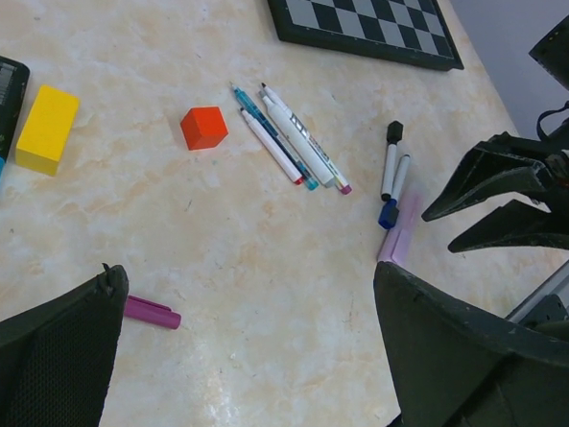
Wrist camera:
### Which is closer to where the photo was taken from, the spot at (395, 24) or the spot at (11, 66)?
spot at (11, 66)

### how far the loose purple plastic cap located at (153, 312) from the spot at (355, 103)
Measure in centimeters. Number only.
32.6

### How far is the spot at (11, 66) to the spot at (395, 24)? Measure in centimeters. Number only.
44.9

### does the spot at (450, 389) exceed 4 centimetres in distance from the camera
yes

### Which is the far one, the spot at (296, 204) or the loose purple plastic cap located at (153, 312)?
spot at (296, 204)

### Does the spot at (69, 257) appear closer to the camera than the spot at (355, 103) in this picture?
yes

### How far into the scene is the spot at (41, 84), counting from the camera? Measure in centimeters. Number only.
28.0

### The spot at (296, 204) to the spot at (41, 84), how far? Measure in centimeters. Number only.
22.2

